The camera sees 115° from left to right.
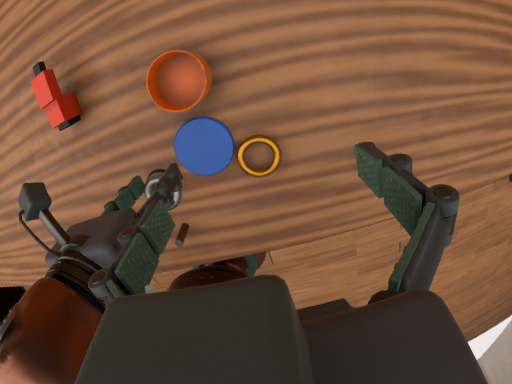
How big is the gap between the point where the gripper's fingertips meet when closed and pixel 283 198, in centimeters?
38.7

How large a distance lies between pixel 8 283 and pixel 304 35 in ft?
5.314

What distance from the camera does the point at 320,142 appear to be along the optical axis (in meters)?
0.492

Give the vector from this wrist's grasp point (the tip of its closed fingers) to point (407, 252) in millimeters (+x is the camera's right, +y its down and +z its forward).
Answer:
(48, 23, -101)

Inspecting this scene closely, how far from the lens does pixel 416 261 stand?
0.067m

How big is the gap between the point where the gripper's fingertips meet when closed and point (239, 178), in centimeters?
36.2

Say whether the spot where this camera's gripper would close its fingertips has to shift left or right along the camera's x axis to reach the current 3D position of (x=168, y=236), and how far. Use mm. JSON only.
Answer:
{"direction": "left", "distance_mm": 63}

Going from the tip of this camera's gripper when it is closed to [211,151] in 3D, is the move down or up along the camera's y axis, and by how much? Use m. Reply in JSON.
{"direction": "up", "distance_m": 0.077}

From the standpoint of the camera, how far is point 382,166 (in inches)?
5.14

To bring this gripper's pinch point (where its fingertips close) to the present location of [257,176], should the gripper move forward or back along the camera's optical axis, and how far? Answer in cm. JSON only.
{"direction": "forward", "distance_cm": 33.9}

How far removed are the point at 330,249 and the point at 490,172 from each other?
1.331 meters

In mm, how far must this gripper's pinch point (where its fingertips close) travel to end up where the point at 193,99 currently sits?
346

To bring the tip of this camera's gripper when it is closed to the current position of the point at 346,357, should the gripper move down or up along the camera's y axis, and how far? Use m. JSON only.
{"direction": "down", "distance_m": 0.032}

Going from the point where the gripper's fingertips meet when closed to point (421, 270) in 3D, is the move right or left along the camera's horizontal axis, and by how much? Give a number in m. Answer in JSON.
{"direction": "right", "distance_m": 0.053}

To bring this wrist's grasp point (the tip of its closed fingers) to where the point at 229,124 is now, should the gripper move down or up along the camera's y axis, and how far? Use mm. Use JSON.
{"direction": "up", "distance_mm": 127}

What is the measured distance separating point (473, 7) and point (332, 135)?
49.4 centimetres

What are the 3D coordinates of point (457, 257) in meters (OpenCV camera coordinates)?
(1.957, 0.636, 1.869)

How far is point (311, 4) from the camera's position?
36.3 cm

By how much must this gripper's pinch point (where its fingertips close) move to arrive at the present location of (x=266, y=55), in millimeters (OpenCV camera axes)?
(17, -243, 240)

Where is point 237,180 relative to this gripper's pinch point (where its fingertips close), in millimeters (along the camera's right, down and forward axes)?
(-41, -21, 361)
